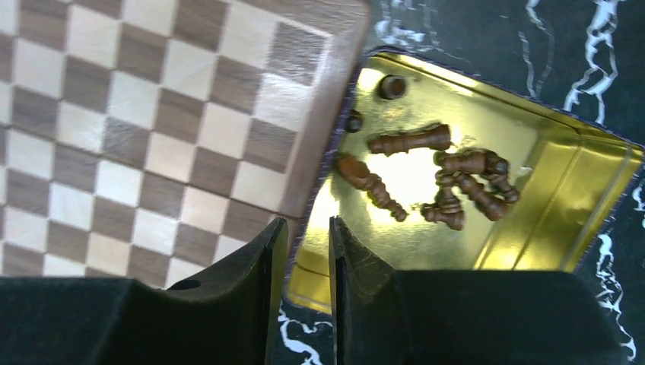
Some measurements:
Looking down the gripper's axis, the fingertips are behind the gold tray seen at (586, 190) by 5.2 centimetres.
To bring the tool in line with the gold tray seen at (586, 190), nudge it right.
